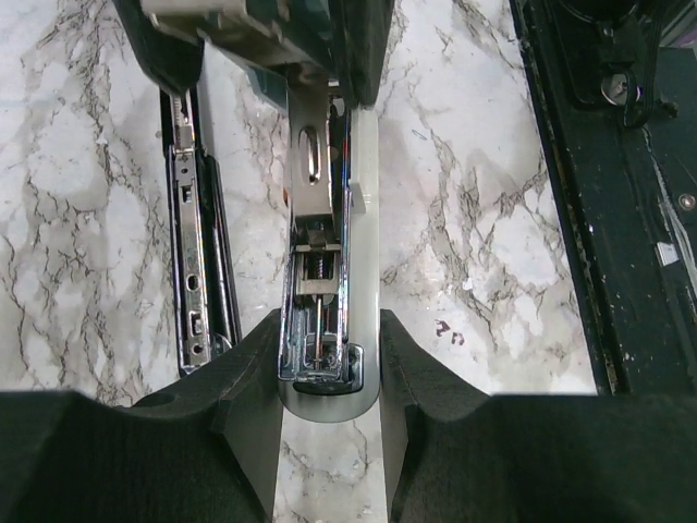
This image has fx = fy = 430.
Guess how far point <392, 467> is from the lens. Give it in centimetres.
Roughly 9.9 cm from the viewpoint.

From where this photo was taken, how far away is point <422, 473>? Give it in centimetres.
Its depth is about 5.9 cm.

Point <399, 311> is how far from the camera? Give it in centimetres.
I'd estimate 26.9 cm.

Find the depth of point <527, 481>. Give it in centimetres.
It's 3.2 cm away.

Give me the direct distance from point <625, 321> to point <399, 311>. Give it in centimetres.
Approximately 15.2 cm.

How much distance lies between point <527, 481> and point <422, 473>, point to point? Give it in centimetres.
3.0 cm

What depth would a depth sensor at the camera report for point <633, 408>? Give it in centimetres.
Around 3.4 cm.

